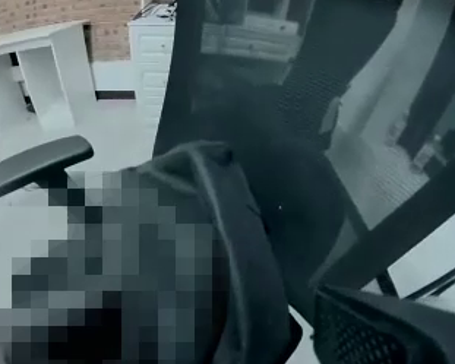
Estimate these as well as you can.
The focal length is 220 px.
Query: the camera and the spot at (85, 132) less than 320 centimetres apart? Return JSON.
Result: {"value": true}
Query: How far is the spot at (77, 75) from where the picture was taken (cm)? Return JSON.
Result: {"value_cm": 140.1}
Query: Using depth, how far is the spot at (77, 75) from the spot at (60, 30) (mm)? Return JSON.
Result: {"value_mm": 395}
